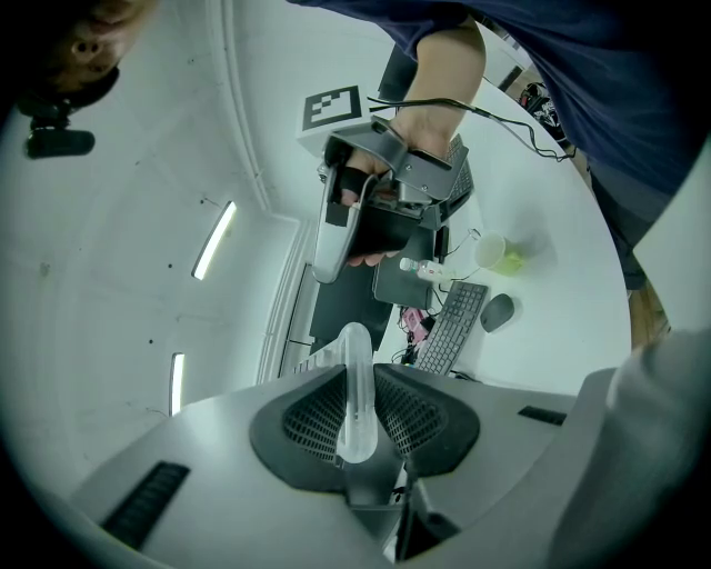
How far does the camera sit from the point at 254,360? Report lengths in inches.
104.5 in

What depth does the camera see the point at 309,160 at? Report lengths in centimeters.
229.8 cm

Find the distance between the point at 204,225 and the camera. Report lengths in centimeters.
206.8 cm

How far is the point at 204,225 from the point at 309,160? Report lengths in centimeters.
198.2 cm

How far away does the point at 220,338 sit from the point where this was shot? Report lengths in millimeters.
2596 mm

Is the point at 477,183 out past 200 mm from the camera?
yes

